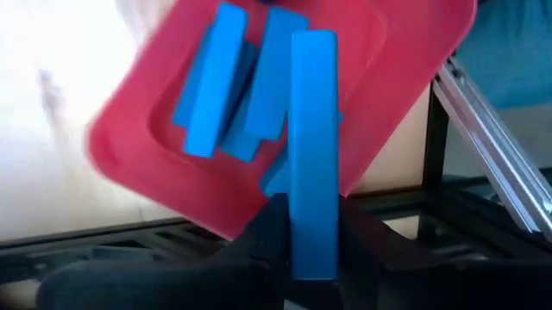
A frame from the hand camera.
[request] What would you say the width of the blue block is?
[reply] 0.6 inches.
[request] depth from camera for the blue block
[reply] 3.3 inches.
[request] Work out how long the blue block is.
[reply] 2.9 inches.
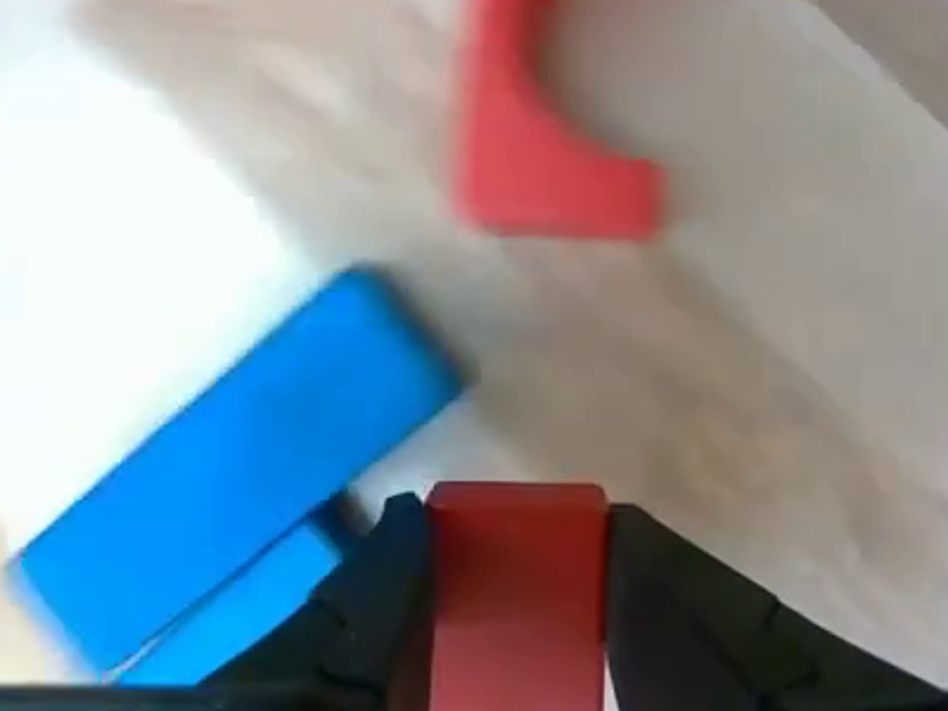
[request] depth from camera for the small red block at (x=513, y=610)
[reply] 4.0 inches.
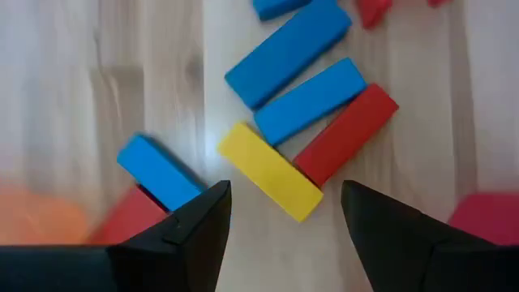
[request] depth from camera for the blue block at (x=310, y=99)
[reply] 6.7 inches.
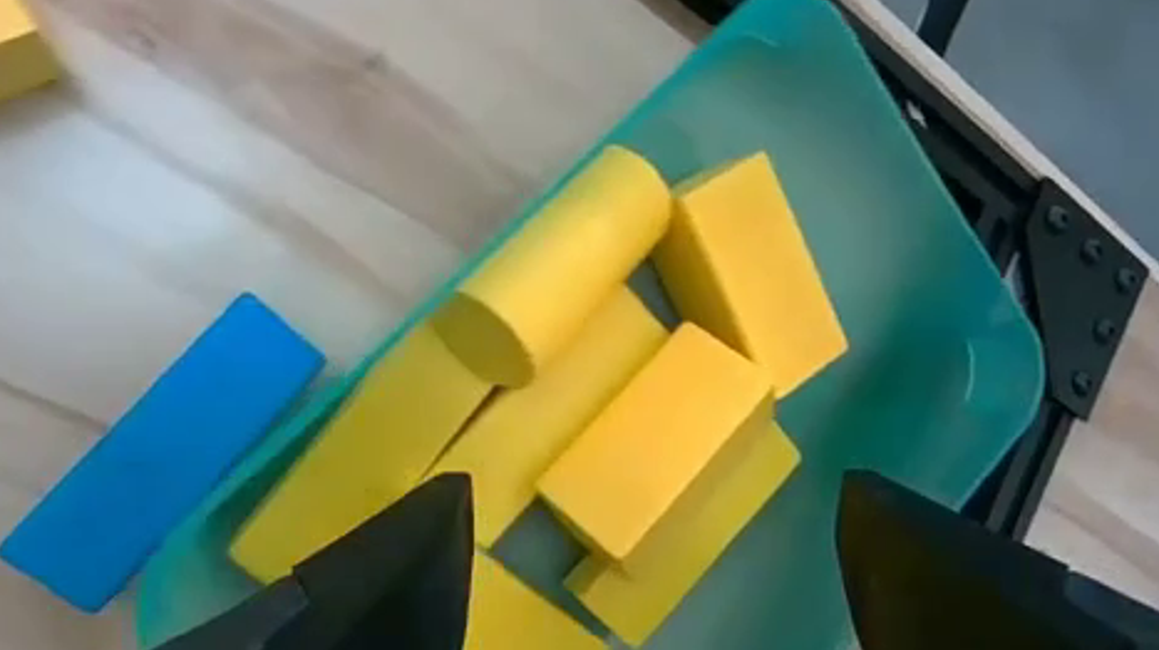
[request] depth from camera for the blue block
[reply] 6.9 inches.
